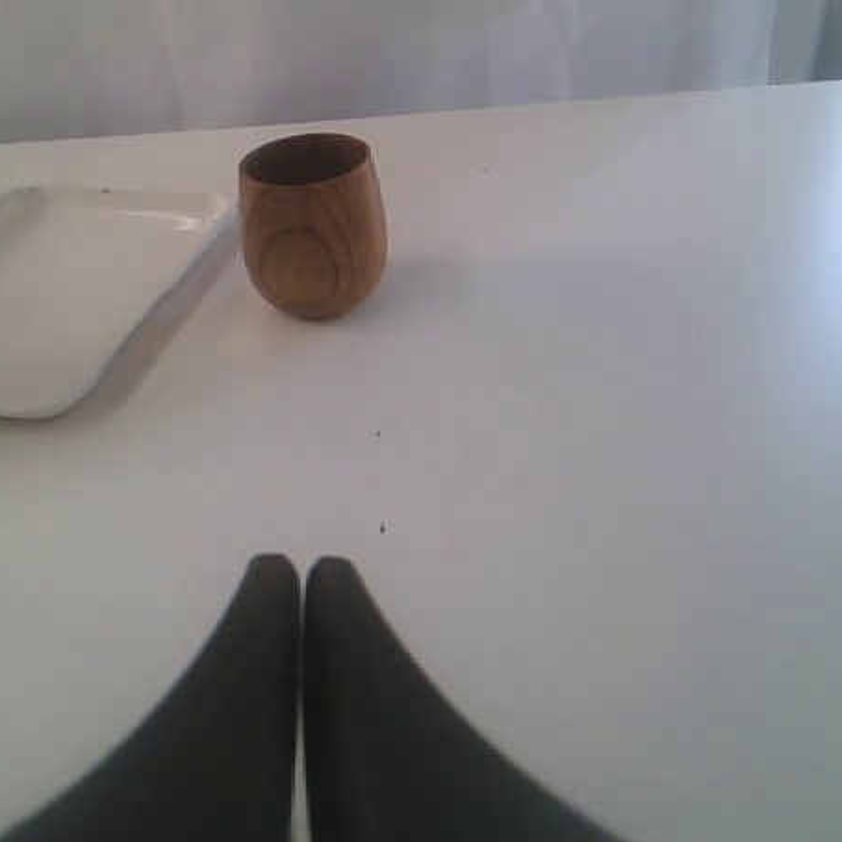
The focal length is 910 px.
In the frame, is the tray located at 15,299 to the right or to the left of the wooden cup located at 310,227? Answer: left
Is the measured width of the wooden cup located at 310,227 above 18 cm? True or false? Answer: false
